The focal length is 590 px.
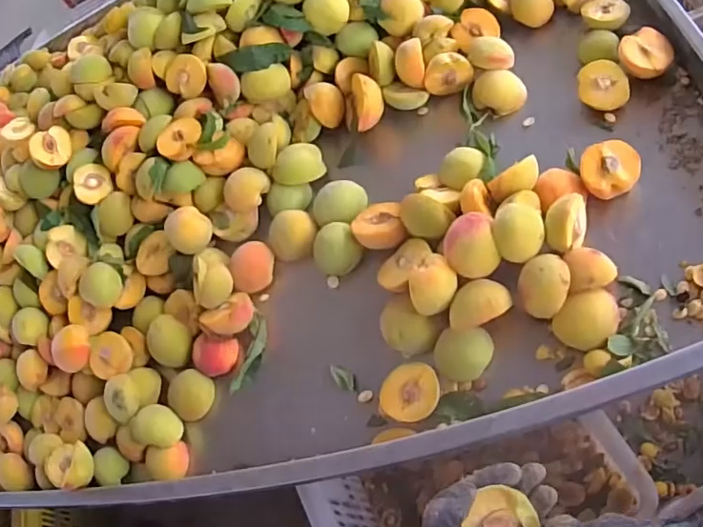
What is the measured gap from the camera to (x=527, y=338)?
0.555m

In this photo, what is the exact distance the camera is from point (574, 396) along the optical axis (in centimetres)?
46.1

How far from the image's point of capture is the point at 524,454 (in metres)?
0.674

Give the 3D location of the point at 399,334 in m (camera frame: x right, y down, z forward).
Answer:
(0.047, 0.071, 0.580)

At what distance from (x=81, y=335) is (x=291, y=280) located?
0.287 metres

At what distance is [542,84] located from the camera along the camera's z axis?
0.685m

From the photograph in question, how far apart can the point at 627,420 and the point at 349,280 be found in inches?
19.88

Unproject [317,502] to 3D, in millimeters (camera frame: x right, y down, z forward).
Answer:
(-48, 289, 669)

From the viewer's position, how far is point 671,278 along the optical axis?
0.513 m

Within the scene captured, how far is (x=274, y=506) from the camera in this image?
1.031 metres

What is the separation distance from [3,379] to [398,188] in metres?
0.635

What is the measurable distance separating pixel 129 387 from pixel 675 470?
763 millimetres

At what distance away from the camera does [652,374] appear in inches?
17.56

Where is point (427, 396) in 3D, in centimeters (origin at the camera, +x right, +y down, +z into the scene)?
(6.8, 12.4, 53.3)

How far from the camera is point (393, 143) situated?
2.523ft

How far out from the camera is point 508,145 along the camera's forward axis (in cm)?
65.9
